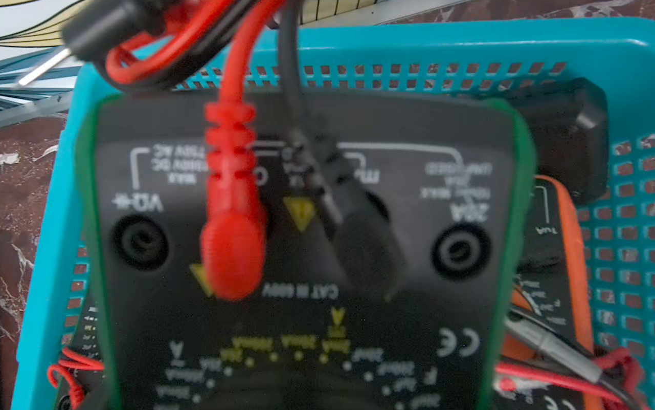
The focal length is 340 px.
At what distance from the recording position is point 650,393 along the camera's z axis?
0.18 m

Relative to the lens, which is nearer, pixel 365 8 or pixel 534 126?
pixel 534 126

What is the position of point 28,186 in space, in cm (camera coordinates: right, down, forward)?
(-31.8, -1.8, 33.3)

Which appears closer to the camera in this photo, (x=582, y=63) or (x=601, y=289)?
(x=582, y=63)

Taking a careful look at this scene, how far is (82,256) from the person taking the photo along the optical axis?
0.721 ft

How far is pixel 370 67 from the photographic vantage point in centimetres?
20.7

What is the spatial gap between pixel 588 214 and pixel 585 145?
0.06 m

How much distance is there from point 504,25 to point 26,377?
331mm

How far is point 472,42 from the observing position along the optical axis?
0.19 metres

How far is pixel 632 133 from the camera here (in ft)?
0.65

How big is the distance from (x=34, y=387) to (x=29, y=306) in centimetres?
4.4

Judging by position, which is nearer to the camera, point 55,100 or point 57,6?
point 57,6

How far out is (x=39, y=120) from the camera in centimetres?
34.2

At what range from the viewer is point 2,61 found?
0.30 meters

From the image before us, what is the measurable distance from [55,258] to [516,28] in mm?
295

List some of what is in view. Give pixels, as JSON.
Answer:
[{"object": "green-edged multimeter", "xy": [302, 209]}]

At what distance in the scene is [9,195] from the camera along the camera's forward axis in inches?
13.16

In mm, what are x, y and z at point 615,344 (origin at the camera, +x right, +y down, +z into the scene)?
(149, 67, 203)
